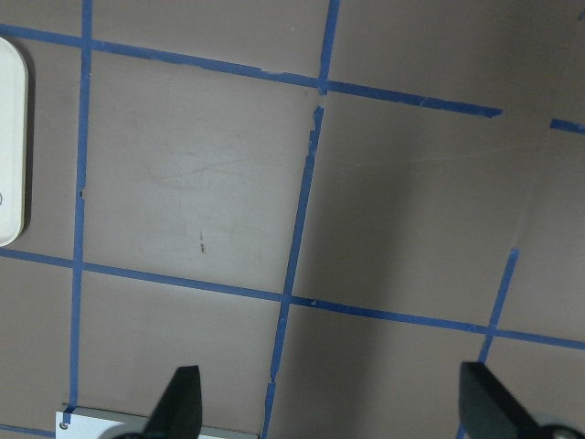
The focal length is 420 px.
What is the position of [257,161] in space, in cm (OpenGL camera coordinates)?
(-4.0, 6.3, -44.9)

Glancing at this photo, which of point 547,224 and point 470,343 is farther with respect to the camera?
point 470,343

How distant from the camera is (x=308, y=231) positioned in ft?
1.53

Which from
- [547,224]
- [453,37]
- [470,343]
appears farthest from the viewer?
[470,343]

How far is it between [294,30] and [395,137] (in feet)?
0.48

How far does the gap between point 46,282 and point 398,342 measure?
41.6 centimetres

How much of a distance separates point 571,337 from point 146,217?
0.51m

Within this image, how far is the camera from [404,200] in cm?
45.6

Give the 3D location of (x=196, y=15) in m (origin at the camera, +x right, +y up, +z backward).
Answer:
(-0.096, 0.202, -0.414)

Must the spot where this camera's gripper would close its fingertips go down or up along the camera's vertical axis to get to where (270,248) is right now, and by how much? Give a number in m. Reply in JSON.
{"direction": "up", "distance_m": 0.027}

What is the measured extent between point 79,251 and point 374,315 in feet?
1.13

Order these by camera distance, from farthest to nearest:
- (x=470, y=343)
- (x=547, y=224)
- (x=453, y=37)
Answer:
(x=470, y=343), (x=547, y=224), (x=453, y=37)

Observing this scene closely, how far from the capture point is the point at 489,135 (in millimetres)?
437

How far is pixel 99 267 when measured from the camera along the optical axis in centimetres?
48.3

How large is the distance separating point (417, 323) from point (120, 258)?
34.8 centimetres

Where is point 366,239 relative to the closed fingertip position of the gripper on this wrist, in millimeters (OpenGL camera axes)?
(67, 38, -308)

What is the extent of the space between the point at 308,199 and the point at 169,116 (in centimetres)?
16.9

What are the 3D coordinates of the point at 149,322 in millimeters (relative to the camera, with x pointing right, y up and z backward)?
(-171, -119, -499)

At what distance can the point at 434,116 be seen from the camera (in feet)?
1.42

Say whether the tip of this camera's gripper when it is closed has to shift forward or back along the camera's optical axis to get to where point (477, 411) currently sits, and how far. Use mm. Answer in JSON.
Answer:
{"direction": "back", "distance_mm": 29}

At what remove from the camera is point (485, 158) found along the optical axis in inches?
17.45

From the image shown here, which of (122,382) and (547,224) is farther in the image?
(122,382)

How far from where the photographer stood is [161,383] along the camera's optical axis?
1.703ft

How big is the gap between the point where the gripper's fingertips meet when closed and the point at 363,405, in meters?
0.40

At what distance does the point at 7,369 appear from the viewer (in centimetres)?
51.9

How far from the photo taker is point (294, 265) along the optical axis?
1.567ft
